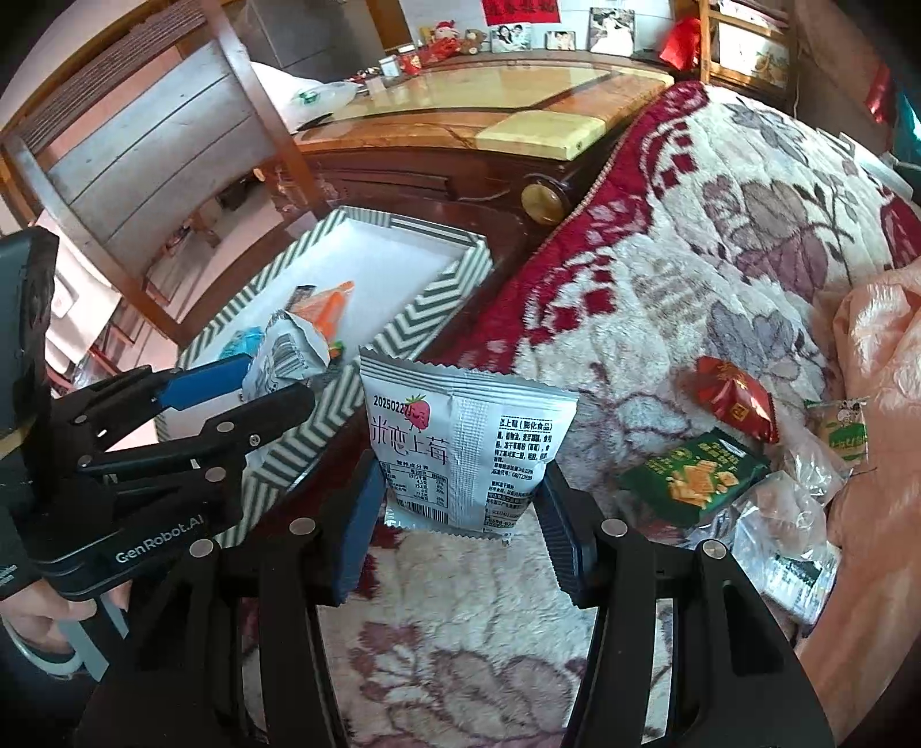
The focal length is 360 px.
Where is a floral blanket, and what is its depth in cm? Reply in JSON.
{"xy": [719, 240], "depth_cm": 28.8}
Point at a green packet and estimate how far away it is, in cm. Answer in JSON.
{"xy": [695, 470], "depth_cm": 15.3}
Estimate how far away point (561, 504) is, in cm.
8.7
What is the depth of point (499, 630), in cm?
16.2
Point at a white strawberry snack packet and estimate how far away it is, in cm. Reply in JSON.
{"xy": [464, 443], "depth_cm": 10.0}
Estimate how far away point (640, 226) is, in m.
0.320
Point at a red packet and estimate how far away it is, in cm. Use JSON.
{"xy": [734, 398], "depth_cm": 17.0}
